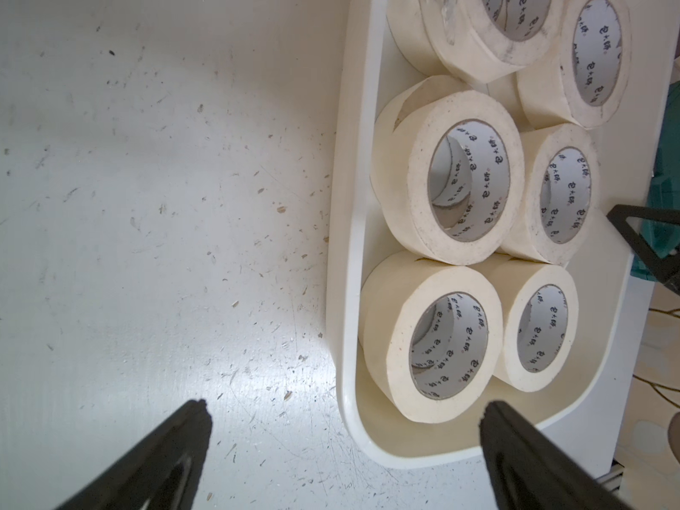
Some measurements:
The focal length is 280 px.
Input: Do I correct left or right to get aligned with the tape roll located at <431, 328>?
Output: right
Input: To point my fingers straight at the top roll located at <488, 38>, up or down in my image?
Output: up
Input: Does the top roll located at <488, 38> lie on the left-hand or right-hand side of the gripper?
Output: right
